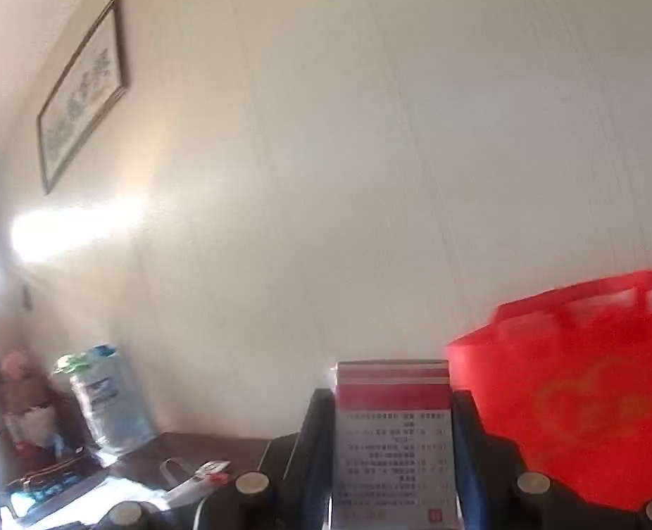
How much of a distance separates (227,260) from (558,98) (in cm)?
95.3

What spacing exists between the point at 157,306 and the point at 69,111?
3.745 ft

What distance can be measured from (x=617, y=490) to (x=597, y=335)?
0.172m

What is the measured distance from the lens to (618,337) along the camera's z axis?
0.963 feet

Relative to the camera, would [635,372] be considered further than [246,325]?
No

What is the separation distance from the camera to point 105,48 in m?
1.515

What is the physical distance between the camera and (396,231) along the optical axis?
3.013 feet

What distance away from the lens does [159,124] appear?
1.345 meters

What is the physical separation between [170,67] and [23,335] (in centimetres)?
289.3

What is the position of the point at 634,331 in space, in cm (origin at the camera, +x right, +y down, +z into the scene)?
(24.9, 5.3, 28.5)

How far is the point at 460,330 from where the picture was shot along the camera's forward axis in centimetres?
87.4

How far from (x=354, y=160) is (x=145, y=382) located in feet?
4.469

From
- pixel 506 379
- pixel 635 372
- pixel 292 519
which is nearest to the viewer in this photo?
pixel 292 519

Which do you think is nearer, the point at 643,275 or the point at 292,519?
the point at 292,519

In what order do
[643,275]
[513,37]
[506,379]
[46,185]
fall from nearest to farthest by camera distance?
[506,379], [643,275], [513,37], [46,185]

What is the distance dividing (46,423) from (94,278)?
154.0 cm

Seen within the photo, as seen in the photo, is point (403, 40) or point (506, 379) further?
point (403, 40)

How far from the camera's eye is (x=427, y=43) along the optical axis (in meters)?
0.796

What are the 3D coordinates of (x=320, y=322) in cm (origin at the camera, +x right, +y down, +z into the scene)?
(-1.4, 14.5, 108.9)

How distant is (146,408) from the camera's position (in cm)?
176.9

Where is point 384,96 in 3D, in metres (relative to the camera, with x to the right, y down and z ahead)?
(0.117, -0.363, 0.875)

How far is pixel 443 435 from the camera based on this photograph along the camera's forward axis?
3.77 inches

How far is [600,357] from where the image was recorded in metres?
0.306
